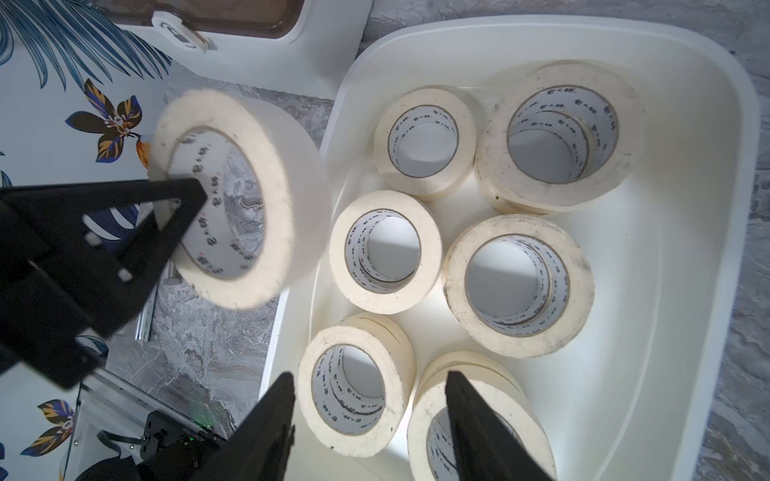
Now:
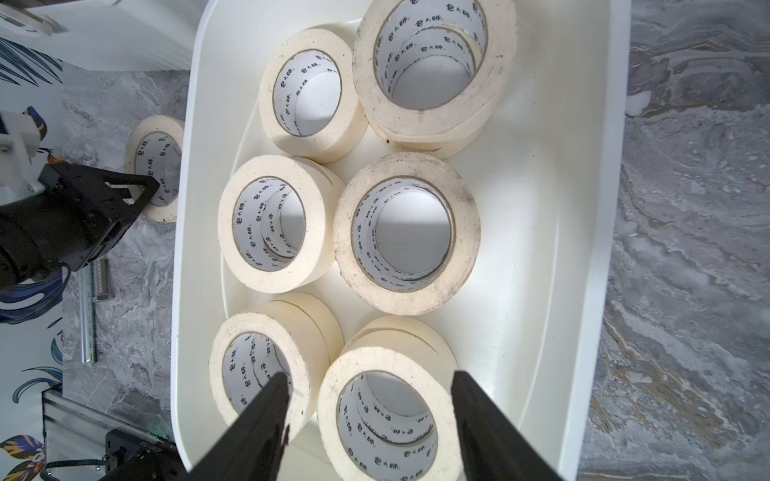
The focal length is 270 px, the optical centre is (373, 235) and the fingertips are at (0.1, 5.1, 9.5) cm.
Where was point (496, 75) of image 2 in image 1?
[623, 169]
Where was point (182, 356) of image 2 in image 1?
[277, 354]
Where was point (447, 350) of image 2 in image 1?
[524, 395]
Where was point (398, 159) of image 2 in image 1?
[520, 220]
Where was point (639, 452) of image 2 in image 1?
out of view
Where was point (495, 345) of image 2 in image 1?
[569, 397]
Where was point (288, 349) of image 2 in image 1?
[386, 367]
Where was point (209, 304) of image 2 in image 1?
[301, 310]
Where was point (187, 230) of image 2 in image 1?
[297, 241]
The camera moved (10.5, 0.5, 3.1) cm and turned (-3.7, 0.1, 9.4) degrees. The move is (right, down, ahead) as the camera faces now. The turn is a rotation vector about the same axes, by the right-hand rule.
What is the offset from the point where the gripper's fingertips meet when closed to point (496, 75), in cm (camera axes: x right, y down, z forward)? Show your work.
Match in image 1: (623, 169)
Lens distortion: small
With the camera's turn undone = (623, 169) rotated by (3.7, -0.1, -9.4) degrees = (612, 109)
Shift in x = 612 - 496 = 116 px
Pixels from centre = 612 - 373 = 239 px
Depth = (focal length * move right - pixels from centre * move ahead) / shift = (270 * 10.5 - 239 * 3.1) / 116 = (2835 - 740.9) / 116 = 2094.1 / 116 = 18.1 cm
Right of the camera ≈ 8.3 cm
Down from the camera ≈ -10.0 cm
From the fingertips = (right, down, depth) - fingertips = (8.3, -10.0, 18.1) - (0.1, 5.1, 9.5) = (8.2, -15.1, 8.6) cm
Between the fingers? no
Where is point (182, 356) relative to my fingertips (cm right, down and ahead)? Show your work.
Match in image 1: (277, 354)
Lens distortion: small
With the camera's turn undone = (277, 354) rotated by (3.7, -0.1, -9.4) degrees = (298, 347)
Shift in x = 298 - 182 = 116 px
Pixels from centre = 298 - 373 = -75 px
Depth = (focal length * move right - pixels from centre * move ahead) / shift = (270 * 10.5 - (-75) * 3.1) / 116 = (2835 - (-232.5)) / 116 = 3067.5 / 116 = 26.4 cm
Right of the camera ≈ -18.6 cm
Down from the camera ≈ 11.1 cm
From the fingertips = (right, down, depth) - fingertips = (-18.6, 11.1, 26.4) - (0.1, 5.1, 9.5) = (-18.7, 6.0, 16.9) cm
Between the fingers? no
